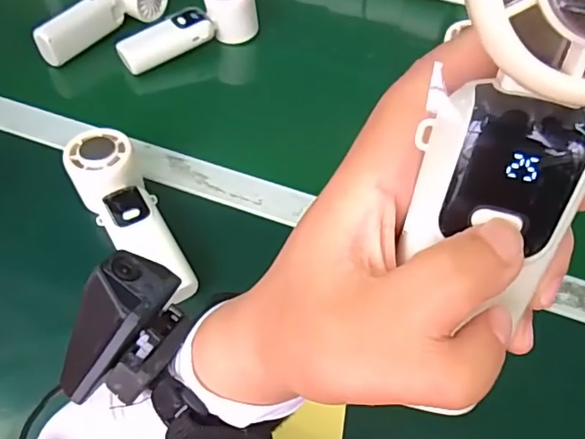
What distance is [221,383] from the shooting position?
0.676 feet

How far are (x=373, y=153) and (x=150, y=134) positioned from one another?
2.026 ft

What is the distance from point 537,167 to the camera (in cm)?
13.2

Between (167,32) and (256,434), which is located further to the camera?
(167,32)

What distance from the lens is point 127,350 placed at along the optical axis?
208 mm

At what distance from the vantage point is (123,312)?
0.199m

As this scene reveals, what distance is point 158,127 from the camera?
2.377 ft

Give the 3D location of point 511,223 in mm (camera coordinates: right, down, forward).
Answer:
(57, 1, 138)

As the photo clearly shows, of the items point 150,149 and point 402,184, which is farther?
point 150,149

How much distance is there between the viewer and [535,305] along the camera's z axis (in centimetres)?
16.0

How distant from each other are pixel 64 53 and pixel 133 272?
1.629ft

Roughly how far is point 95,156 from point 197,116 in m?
0.283

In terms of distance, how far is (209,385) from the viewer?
20.6 centimetres

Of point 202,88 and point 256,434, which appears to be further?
point 202,88

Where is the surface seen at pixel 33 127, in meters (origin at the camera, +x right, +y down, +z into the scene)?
(-0.263, -0.092, 0.574)

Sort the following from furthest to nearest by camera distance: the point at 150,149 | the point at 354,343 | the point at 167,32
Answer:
the point at 167,32 > the point at 150,149 > the point at 354,343

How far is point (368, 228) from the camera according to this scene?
0.150m

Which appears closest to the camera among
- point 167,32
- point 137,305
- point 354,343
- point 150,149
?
point 354,343

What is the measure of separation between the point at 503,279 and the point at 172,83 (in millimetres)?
584

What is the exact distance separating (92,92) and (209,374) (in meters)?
0.560

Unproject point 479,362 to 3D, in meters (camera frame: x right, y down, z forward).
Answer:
(0.045, 0.034, 0.125)

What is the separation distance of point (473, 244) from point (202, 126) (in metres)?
0.645

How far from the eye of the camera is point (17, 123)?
1.874 ft
